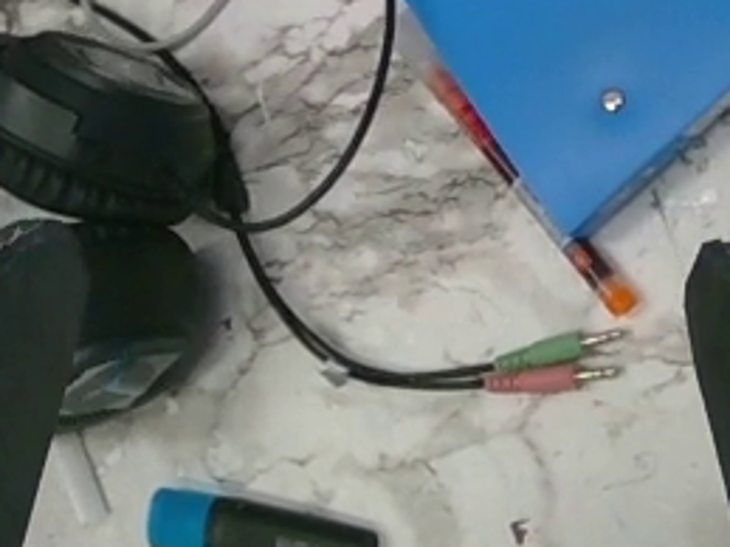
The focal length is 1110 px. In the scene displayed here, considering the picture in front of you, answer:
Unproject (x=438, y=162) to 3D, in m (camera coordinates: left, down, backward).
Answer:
(-0.028, -0.042, -0.414)

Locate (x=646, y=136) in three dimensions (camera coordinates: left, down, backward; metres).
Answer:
(-0.089, -0.043, -0.342)

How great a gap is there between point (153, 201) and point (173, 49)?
0.351 feet

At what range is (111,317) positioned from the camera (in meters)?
0.411

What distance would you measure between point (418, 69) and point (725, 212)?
13.1cm

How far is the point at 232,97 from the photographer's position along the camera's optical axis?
18.78 inches

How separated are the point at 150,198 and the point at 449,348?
0.411ft

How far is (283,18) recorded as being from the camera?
46.2cm

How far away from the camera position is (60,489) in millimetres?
531

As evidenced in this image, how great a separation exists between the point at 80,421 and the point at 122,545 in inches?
2.25

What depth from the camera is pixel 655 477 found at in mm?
362

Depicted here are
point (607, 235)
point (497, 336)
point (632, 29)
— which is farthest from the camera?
point (497, 336)

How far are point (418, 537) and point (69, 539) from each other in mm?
191

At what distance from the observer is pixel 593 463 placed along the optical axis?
0.374 meters

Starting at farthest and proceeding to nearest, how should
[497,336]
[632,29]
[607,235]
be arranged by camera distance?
[497,336], [607,235], [632,29]

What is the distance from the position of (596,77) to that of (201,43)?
8.05 inches

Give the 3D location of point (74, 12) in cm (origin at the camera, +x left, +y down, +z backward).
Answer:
(14.4, -13.0, -54.3)

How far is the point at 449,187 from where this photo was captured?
410 millimetres

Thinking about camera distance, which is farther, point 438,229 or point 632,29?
point 438,229

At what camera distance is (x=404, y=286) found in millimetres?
421

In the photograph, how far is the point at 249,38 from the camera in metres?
0.473
